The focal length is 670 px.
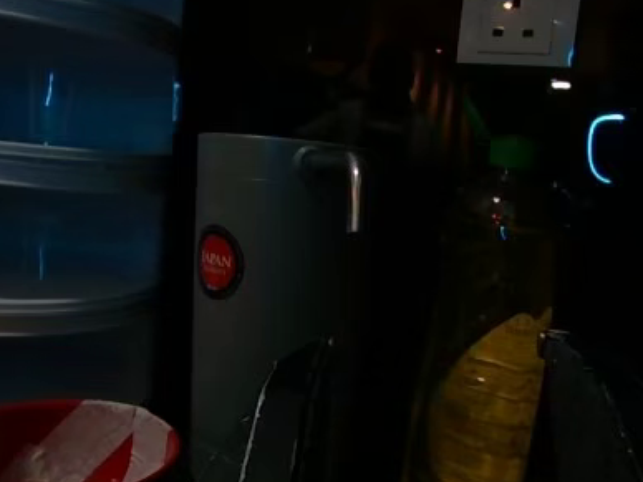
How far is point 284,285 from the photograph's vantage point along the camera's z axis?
0.431 m

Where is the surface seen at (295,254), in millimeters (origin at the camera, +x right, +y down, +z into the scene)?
(-15, 8, 428)

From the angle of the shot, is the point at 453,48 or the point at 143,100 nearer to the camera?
the point at 453,48

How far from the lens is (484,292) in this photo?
1.381ft

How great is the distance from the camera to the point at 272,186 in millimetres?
424

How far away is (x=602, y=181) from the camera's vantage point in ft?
1.426

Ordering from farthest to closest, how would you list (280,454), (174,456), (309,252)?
(309,252)
(174,456)
(280,454)

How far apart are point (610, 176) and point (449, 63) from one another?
0.141 m

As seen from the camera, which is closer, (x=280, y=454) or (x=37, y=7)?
(x=280, y=454)

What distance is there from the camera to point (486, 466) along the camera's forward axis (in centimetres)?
42.3

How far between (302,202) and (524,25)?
7.89 inches

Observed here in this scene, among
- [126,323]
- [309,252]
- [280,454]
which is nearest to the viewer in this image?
[280,454]

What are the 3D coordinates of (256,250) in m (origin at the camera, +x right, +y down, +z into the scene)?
(-0.041, 0.006, 0.432)

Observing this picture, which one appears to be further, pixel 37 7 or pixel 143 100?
pixel 143 100

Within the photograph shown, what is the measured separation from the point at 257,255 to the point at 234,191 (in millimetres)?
44

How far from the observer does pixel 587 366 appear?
90mm

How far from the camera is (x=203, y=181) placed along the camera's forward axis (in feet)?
1.508

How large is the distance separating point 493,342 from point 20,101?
41.6 centimetres

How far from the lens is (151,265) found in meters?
0.593

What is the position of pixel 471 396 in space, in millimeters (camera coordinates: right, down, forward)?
(99, 102, 431)

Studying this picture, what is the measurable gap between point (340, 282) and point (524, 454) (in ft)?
0.530

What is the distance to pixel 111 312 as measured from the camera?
1.649ft

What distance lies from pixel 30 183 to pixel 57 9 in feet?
0.372
